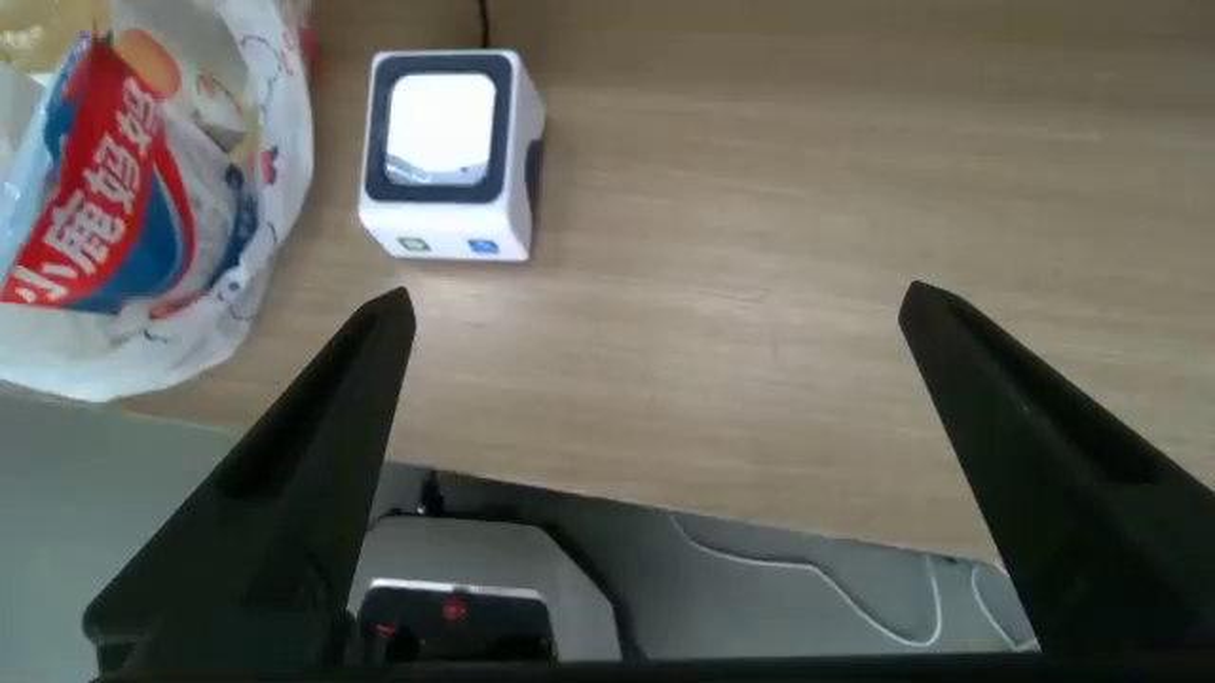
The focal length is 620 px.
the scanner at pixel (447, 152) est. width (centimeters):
10.8
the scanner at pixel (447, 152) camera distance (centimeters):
37.0
